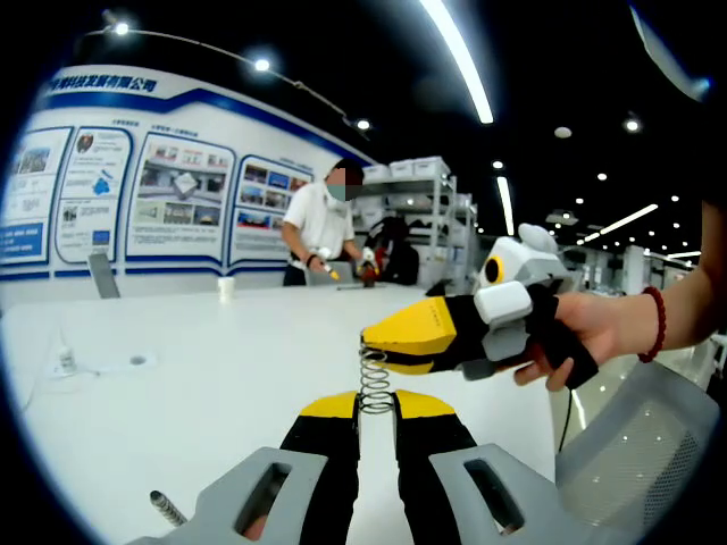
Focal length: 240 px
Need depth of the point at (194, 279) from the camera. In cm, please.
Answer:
172.7
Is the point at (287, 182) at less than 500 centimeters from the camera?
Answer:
Yes
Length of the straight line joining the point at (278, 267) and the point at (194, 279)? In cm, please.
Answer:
96.6
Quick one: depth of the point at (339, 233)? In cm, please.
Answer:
164.3
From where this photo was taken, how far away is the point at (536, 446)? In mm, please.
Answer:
193
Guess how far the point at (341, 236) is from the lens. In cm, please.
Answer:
166.7
